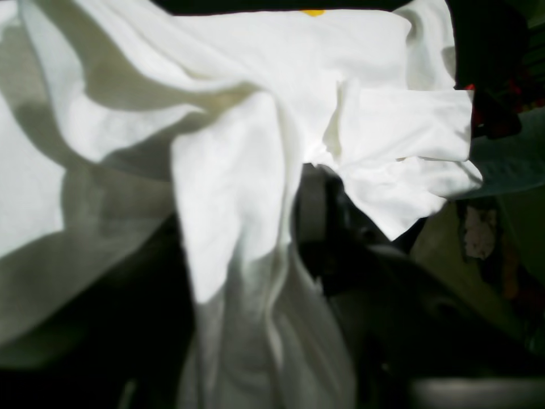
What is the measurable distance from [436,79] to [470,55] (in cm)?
22.3

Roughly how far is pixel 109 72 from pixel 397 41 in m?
0.243

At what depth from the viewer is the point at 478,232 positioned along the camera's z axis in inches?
82.55

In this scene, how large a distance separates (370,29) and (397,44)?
3.4 cm

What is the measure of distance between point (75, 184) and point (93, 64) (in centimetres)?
4.6

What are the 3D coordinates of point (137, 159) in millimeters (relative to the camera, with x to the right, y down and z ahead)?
(-51, -17, 117)

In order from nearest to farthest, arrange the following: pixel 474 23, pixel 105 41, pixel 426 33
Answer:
pixel 105 41 → pixel 426 33 → pixel 474 23

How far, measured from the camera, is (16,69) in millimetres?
113

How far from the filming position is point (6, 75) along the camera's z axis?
111mm

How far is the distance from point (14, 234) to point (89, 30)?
0.252 ft

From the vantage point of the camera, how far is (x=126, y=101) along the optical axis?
0.116 metres

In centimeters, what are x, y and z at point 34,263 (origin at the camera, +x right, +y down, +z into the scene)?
(-8.7, 2.2, 11.3)

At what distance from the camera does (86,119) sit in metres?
0.113

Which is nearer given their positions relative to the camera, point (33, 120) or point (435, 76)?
point (33, 120)

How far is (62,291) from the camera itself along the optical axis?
11.5 cm

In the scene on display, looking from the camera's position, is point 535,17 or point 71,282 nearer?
point 71,282

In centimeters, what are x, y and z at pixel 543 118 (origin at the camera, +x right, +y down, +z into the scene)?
(51.8, -16.5, 57.8)

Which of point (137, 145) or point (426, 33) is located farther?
point (426, 33)

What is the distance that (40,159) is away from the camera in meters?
0.116

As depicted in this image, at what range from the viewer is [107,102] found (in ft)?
0.375

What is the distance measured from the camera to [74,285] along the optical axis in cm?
11.6

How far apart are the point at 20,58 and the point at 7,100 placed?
1.7 centimetres

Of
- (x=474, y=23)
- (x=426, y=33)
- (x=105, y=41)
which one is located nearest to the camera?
(x=105, y=41)
